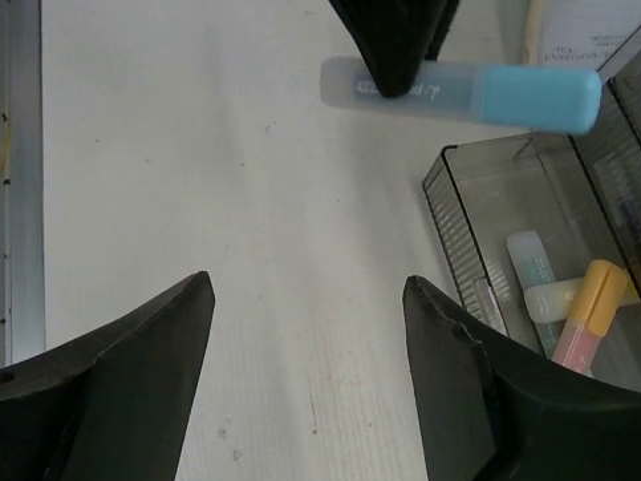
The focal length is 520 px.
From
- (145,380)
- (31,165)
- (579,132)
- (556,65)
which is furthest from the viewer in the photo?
(556,65)

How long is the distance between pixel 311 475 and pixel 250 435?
43 millimetres

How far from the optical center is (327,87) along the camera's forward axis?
27.8 cm

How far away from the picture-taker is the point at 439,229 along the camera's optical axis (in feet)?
1.202

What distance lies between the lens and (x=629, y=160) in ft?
0.940

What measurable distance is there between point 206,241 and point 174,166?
59 mm

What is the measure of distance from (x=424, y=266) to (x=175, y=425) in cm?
26.2

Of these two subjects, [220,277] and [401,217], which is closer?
[220,277]

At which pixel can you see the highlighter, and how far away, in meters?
(489, 95), 0.202 meters

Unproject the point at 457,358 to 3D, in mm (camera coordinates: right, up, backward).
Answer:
(24, -21, -93)

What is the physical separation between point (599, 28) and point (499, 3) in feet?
0.296

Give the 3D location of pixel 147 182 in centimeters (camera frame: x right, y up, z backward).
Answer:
(-11.8, 4.0, -35.8)

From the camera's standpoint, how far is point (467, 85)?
0.673 ft

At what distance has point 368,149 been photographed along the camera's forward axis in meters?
0.383

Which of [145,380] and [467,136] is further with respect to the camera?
[467,136]

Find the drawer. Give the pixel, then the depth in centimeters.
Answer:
(489, 203), 37.9 centimeters

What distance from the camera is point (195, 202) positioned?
0.357 m

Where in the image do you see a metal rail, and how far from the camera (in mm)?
[4,130], 367 mm

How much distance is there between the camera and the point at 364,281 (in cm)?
35.1

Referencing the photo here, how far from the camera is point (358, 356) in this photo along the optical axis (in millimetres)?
336
